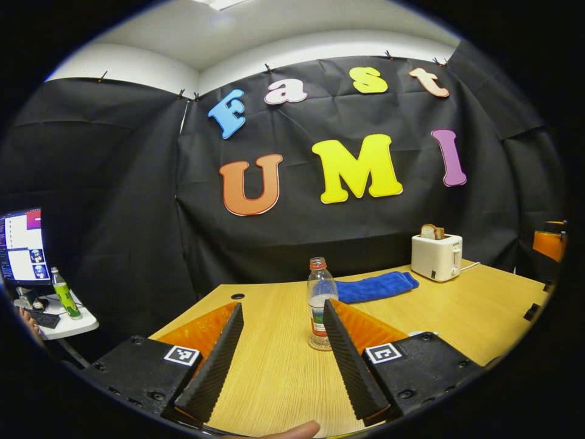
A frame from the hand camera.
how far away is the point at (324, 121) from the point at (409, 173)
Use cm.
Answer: About 44.0 centimeters
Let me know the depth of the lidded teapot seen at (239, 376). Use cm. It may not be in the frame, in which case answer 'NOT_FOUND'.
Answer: NOT_FOUND
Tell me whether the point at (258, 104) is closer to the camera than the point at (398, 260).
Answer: No
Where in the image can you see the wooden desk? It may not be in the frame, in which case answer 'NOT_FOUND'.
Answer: (275, 366)
